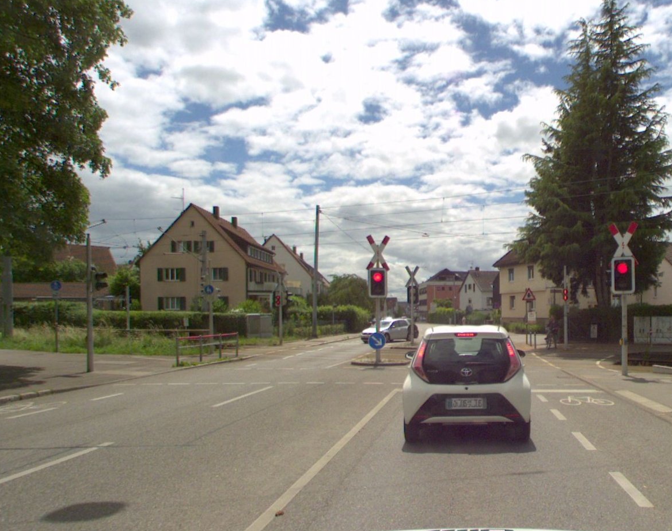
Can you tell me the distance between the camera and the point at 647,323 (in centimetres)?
2518

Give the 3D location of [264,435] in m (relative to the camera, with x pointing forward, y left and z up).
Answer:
(7.68, 0.88, -2.24)

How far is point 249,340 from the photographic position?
36.1 m

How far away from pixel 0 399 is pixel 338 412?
7192 mm

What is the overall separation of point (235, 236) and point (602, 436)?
58.9 metres

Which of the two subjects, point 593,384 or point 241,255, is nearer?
point 593,384

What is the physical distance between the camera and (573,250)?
26208mm

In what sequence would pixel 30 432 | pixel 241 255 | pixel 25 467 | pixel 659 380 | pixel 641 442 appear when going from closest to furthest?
pixel 641 442 → pixel 25 467 → pixel 30 432 → pixel 659 380 → pixel 241 255

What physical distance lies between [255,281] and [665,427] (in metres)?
58.1

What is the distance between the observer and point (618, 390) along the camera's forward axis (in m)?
10.7

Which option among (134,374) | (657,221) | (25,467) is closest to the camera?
(25,467)

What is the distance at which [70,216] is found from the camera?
20.2m

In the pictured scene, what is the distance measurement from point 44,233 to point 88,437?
11.4 metres

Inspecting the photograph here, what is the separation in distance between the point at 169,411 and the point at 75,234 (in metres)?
11.7

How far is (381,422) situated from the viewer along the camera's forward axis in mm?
8209

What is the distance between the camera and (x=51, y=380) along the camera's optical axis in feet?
51.9

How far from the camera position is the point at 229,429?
26.9 feet

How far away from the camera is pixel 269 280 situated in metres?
70.7

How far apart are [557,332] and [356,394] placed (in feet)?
59.3

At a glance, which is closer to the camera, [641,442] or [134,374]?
[641,442]

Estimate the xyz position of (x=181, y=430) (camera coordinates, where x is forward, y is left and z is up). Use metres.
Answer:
(8.40, 2.08, -2.32)

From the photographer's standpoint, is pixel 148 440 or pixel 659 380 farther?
pixel 659 380

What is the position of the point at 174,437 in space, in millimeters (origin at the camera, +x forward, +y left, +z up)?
(7902, 2048, -2269)
